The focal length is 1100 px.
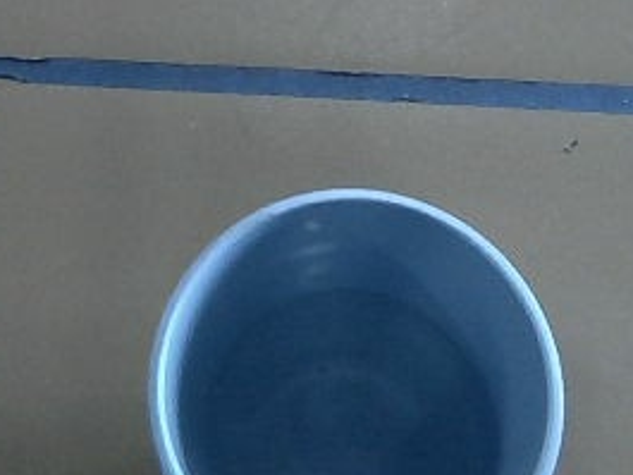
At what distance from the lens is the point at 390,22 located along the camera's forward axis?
1.188ft

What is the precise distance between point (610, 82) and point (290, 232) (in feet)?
0.53

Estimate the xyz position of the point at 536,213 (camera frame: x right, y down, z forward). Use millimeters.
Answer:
(67, -7, 339)

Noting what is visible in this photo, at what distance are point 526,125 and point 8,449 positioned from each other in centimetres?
18.2

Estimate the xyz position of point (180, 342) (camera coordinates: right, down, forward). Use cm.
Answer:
(-2.8, 2.1, 22.9)

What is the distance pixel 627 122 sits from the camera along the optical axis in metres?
0.35

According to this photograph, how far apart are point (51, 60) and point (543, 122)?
0.526 feet

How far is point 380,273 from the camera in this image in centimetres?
25.7

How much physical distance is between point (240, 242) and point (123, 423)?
0.11 m

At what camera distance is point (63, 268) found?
1.092 ft

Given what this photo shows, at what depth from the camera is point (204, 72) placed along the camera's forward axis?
0.35 m

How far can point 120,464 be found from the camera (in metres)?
0.31

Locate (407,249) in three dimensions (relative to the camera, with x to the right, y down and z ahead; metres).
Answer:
(0.020, 0.002, 0.243)

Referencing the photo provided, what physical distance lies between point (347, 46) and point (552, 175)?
7.8 centimetres

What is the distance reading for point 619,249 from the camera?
1.102ft

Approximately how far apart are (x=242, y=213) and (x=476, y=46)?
96mm

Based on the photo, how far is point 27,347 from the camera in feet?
1.06

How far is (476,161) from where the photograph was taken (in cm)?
34.5
